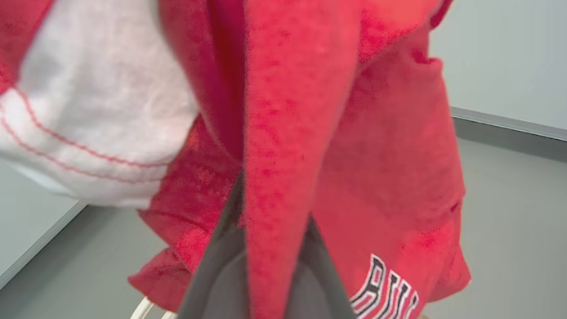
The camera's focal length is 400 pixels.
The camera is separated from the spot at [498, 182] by sixty-five centimetres.
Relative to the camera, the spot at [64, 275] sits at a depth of sixty-two centimetres.
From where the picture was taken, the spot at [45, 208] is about fifty-seven centimetres away.
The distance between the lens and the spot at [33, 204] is fifty-six centimetres.
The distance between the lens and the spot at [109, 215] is seventy centimetres.
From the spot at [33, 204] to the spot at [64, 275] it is fourteen centimetres.
